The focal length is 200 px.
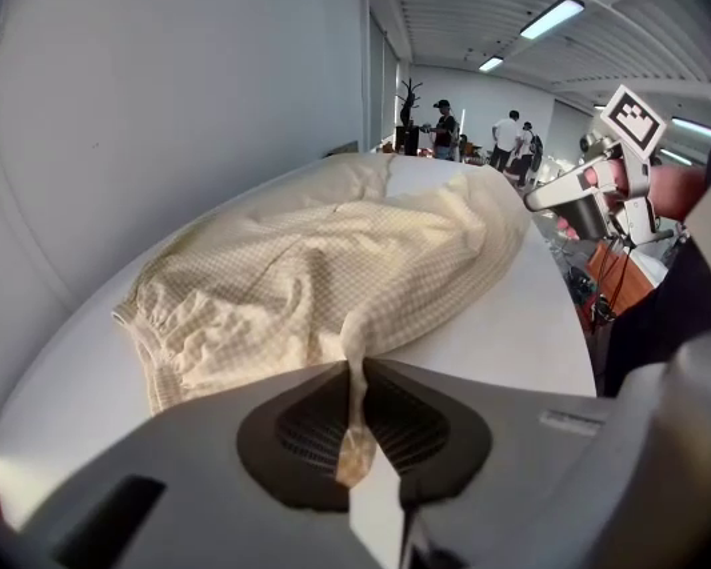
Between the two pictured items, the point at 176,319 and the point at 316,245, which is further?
the point at 316,245

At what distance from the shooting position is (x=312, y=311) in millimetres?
159

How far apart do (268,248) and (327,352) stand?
14.6 cm

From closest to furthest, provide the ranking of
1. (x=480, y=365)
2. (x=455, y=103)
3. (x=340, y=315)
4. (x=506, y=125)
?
1. (x=480, y=365)
2. (x=340, y=315)
3. (x=506, y=125)
4. (x=455, y=103)

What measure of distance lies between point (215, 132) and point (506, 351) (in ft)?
2.199

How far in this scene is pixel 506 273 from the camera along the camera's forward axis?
0.628 ft

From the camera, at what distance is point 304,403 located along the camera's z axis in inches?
2.73

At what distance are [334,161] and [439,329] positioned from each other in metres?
0.600

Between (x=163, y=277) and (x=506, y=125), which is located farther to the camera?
(x=506, y=125)

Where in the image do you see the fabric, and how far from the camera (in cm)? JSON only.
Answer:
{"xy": [358, 387], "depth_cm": 10.5}

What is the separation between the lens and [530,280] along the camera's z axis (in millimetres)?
184

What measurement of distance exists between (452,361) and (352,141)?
5.148 feet

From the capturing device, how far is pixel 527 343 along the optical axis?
0.441 ft

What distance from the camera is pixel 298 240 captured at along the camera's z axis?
22.6 centimetres

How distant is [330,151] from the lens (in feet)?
3.211

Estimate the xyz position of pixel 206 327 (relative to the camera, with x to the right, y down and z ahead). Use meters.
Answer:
(-0.121, 0.037, 0.141)

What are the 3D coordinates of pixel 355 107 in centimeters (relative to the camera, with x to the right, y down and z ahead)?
(0.8, -128.7, 114.9)

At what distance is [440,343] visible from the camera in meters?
0.143
